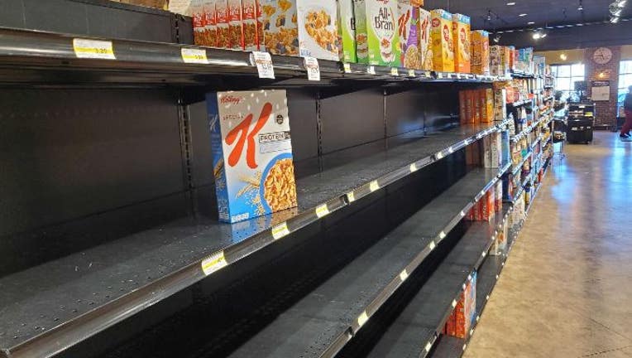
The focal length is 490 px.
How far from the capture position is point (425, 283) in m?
2.94

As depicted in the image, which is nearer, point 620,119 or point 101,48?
point 101,48

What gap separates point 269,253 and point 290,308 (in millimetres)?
478

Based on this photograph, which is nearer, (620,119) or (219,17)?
(219,17)

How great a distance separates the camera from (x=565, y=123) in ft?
46.6

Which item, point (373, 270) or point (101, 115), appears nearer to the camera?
point (101, 115)

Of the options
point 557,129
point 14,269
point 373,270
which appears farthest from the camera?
point 557,129

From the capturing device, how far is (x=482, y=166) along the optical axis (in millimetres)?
4438

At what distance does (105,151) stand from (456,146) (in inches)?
80.8

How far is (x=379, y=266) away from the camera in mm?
2170

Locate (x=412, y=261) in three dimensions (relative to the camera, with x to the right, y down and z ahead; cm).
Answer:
(43, 37, 222)

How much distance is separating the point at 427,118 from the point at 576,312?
1935 mm

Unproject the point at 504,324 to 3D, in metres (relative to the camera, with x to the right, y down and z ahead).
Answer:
(1.32, 1.02, 3.46)

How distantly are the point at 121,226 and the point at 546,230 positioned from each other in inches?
213

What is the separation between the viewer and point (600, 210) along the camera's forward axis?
6469 millimetres

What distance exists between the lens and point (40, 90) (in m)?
1.34

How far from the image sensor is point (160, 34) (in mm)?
1691

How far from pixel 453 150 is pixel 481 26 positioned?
10720mm

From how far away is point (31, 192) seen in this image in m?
1.32

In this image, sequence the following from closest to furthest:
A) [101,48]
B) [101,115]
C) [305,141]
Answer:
[101,48]
[101,115]
[305,141]

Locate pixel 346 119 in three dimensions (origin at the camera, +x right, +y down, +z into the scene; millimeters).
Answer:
(181, -355, 2961)

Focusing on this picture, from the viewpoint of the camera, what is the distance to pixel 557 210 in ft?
21.6

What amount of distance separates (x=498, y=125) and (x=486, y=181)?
0.57 meters
